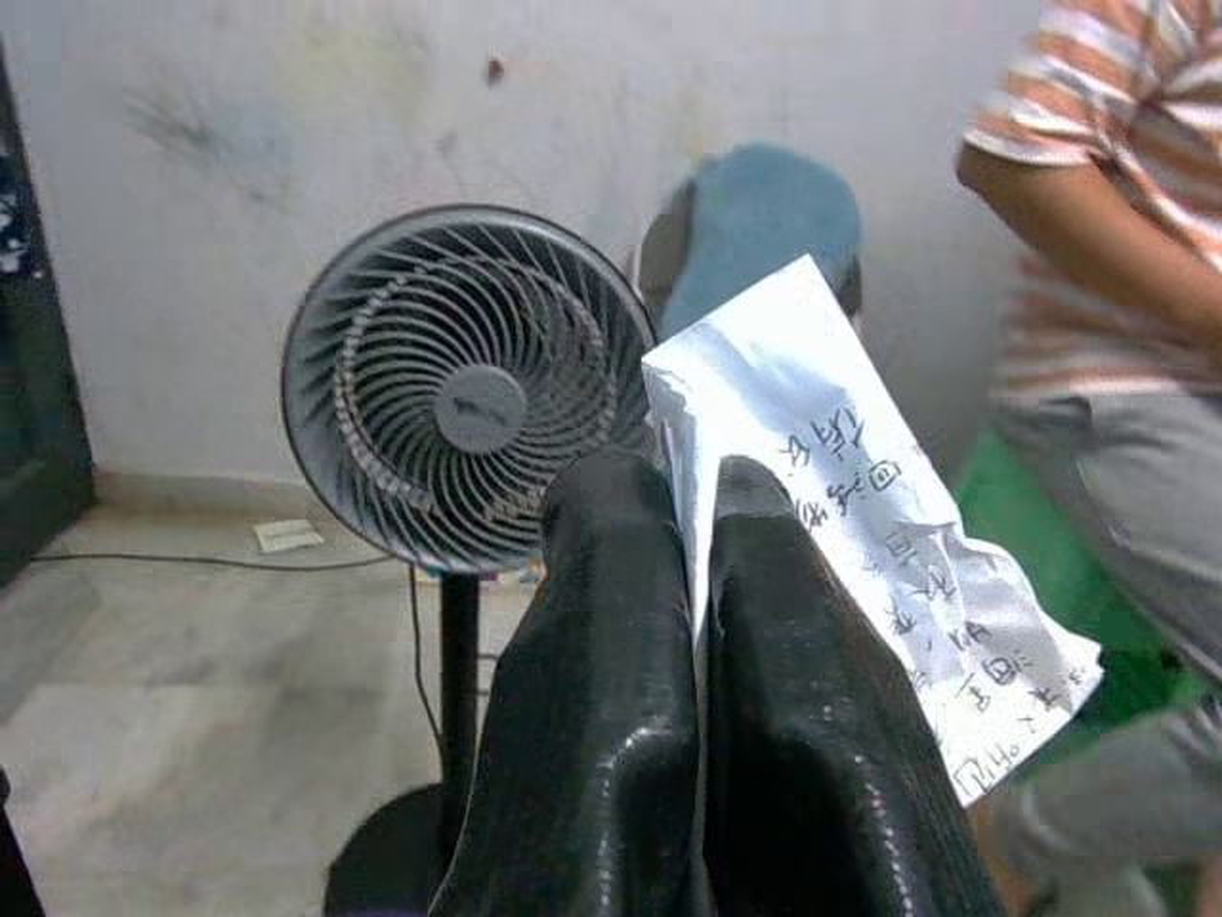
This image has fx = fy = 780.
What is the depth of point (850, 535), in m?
0.11
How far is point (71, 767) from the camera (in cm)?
95.7
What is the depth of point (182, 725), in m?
1.03
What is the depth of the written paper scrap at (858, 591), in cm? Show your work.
Physical size ~ 7.6 cm
Edges: (669, 336), (999, 781)
Size in the image = sqrt((999 - 669)**2 + (781 - 336)**2) = 554 px
Distance = focal length * physical size / size in the image = 780 * 7.6 / 554 = 10.7 cm
